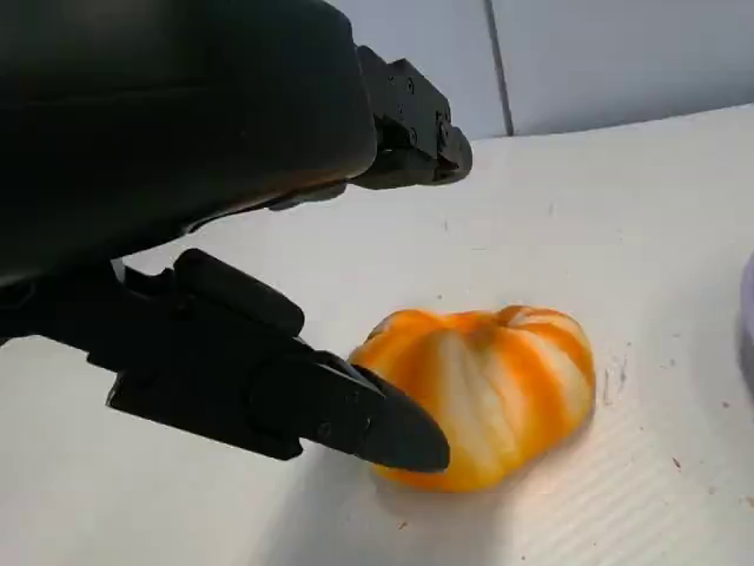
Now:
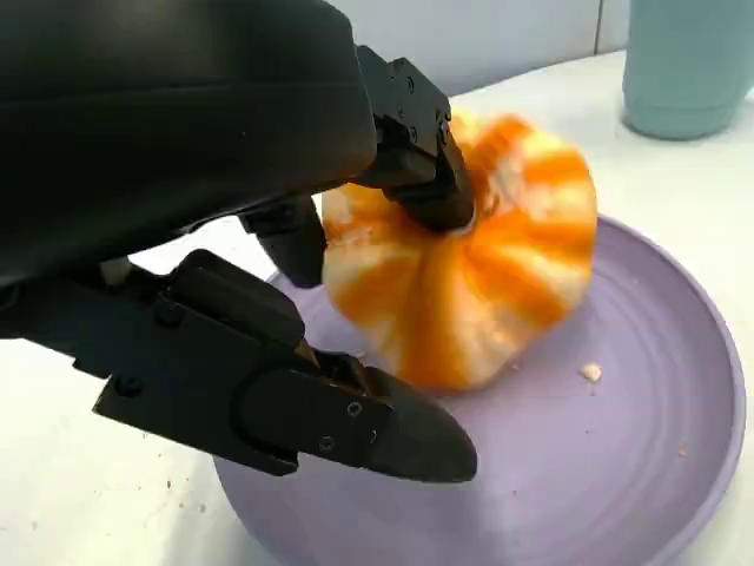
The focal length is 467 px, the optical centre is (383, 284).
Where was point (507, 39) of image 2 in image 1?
out of view
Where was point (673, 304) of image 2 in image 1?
out of view
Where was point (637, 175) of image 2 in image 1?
out of view
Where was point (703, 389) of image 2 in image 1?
out of view
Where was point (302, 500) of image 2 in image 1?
out of view
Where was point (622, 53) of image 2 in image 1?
out of view
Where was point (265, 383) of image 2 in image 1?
on the gripper
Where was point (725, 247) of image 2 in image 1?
out of view
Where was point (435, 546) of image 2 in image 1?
out of view
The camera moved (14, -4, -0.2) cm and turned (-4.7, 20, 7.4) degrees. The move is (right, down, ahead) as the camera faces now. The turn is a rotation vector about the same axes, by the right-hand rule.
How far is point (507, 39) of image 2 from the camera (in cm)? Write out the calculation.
In image 1: out of view, so can't triangulate
Depth ≈ 41.2 cm
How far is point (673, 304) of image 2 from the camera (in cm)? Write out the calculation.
In image 1: out of view, so can't triangulate
Depth ≈ 18.7 cm
